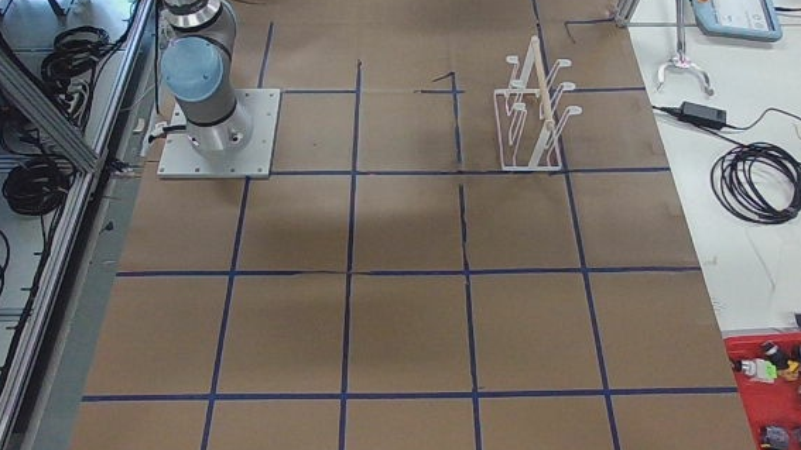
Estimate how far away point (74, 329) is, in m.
1.83
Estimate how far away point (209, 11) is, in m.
1.07
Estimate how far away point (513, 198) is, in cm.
114.6
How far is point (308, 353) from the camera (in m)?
0.98
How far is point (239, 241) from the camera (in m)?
1.10
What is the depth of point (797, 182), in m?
1.23
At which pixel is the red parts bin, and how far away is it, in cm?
(798, 387), 100.2 cm
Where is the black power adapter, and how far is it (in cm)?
(695, 110), 132.7 cm
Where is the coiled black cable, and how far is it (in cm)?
(757, 184), 121.7 cm
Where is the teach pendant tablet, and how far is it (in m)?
(729, 3), 1.517 m
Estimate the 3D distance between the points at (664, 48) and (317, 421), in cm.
131.8
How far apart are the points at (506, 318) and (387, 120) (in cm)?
54.1
